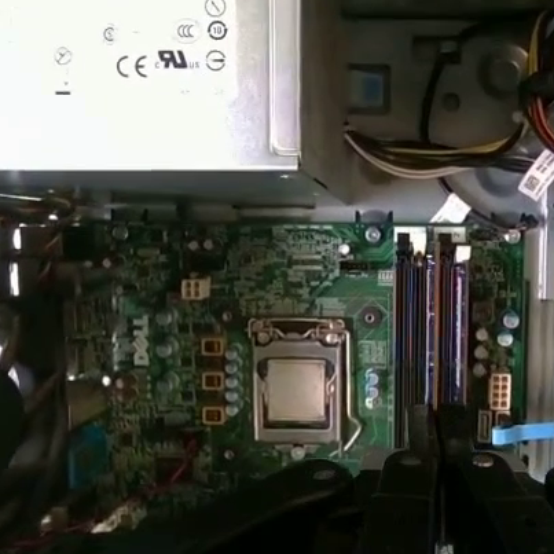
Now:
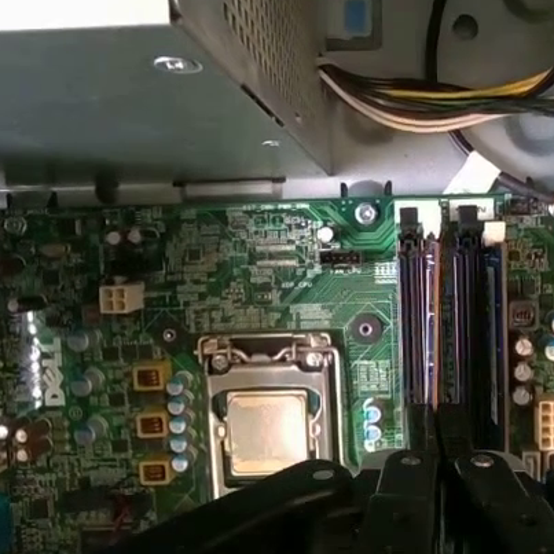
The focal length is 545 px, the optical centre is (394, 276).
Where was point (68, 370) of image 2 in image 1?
[152, 339]
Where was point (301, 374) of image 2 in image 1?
[322, 348]
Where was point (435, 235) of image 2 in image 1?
[421, 253]
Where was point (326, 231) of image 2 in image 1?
[344, 246]
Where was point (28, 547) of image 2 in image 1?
[117, 467]
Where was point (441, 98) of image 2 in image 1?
[431, 154]
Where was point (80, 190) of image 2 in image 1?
[164, 208]
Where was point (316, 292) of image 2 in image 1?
[335, 289]
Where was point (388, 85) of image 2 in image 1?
[393, 145]
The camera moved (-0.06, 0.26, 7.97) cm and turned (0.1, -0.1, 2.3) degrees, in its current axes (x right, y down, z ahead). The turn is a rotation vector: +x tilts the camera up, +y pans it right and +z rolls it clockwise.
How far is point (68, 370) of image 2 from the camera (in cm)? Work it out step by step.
Match in image 1: (152, 339)
Lens distortion: small
Corrected for the turn = (152, 339) rotated by (-0.1, 0.1, -2.3) degrees = (156, 350)
Parallax in x = 156 - 68 = 88 px
Pixels from centre = 156 - 394 = -238 px
Depth = (focal length * move right - pixels from centre * move ahead) / parallax = (545 * (-0.06) - (-238) * 7.97) / 88 = (-32.7 - (-1896.86)) / 88 = 1864.16 / 88 = 21.2 cm
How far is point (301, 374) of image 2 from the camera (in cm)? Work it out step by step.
Match in image 1: (322, 348)
Lens distortion: small
Corrected for the turn = (322, 348) rotated by (-0.1, 0.1, -2.3) degrees = (326, 352)
Parallax in x = 326 - 301 = 25 px
Pixels from centre = 326 - 394 = -68 px
Depth = (focal length * move right - pixels from centre * move ahead) / parallax = (545 * (-0.06) - (-68) * 7.97) / 25 = (-32.7 - (-541.96)) / 25 = 509.26 / 25 = 20.4 cm
